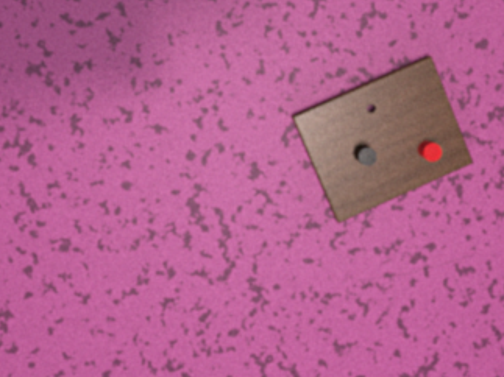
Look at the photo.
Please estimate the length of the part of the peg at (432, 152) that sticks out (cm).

1.1 cm.

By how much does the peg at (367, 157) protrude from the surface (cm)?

1.4 cm.

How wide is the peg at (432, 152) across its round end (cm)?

0.8 cm.

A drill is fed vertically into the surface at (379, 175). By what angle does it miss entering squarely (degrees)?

0 deg.

